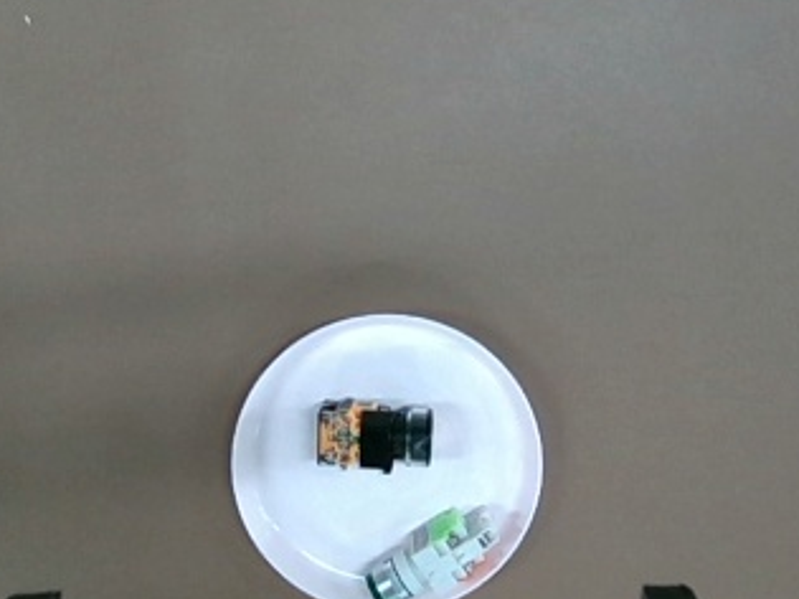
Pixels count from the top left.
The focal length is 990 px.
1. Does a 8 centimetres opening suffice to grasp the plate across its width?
No
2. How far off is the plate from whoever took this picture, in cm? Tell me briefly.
Estimated at 60.1 centimetres.
